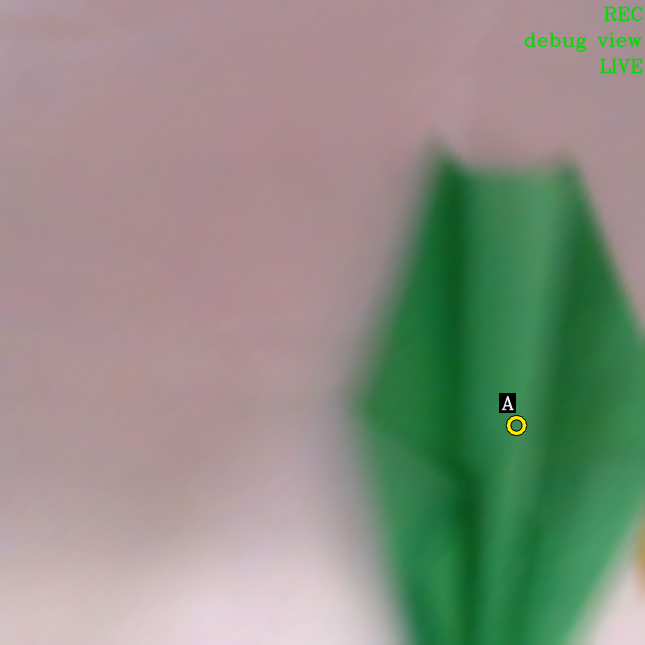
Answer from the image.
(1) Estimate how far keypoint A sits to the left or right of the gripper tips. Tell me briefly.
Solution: 2.8 in right, approximately.
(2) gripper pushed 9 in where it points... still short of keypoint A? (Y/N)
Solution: N
